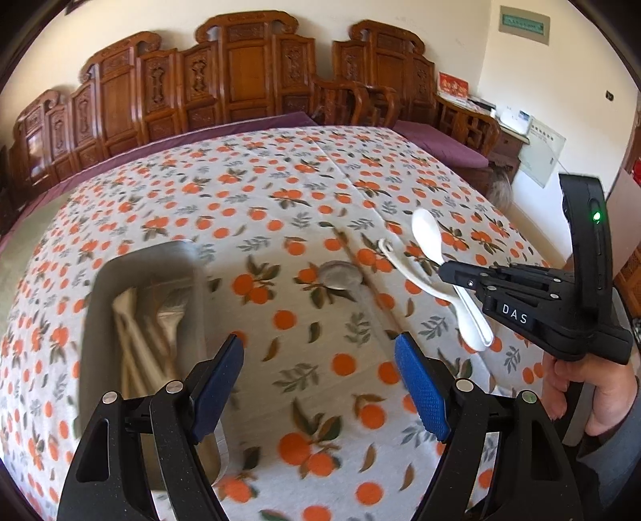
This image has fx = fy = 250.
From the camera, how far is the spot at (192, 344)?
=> 19.4cm
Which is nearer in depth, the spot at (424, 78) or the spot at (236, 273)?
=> the spot at (236, 273)
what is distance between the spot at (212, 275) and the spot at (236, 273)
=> 2.8cm
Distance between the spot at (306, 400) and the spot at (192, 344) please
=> 11.1cm
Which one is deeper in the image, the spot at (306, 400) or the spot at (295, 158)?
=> the spot at (295, 158)
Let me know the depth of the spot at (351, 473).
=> 13.6cm
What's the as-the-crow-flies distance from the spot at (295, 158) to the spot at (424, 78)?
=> 137.2cm
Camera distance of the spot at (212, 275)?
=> 24.7cm
